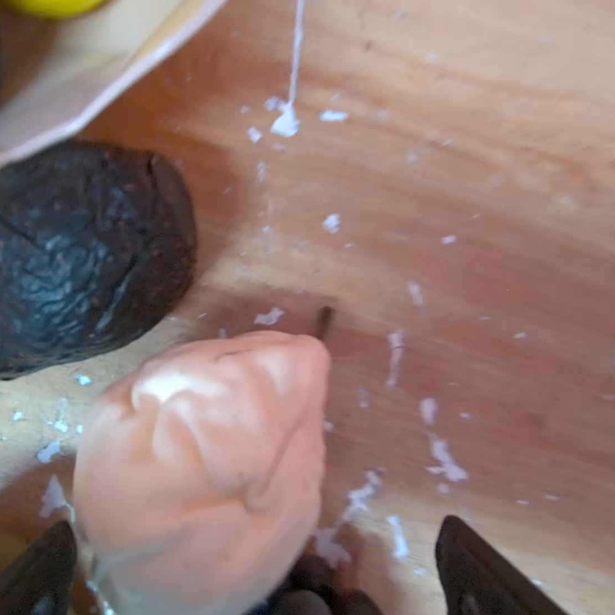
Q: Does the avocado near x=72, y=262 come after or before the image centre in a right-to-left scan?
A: After.
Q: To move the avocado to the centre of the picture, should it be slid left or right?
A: Right.
